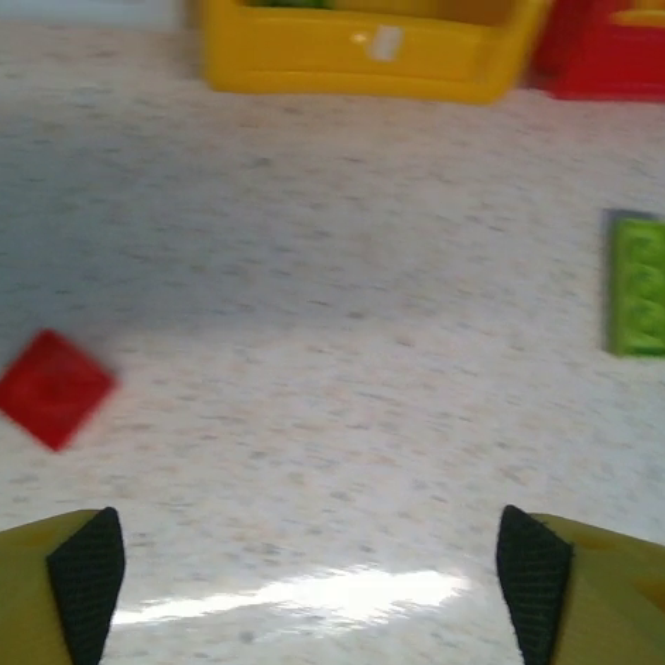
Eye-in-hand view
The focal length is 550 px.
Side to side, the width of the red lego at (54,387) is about 3.1cm.
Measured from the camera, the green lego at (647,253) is 25.5cm away.
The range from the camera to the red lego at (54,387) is 19.0cm.
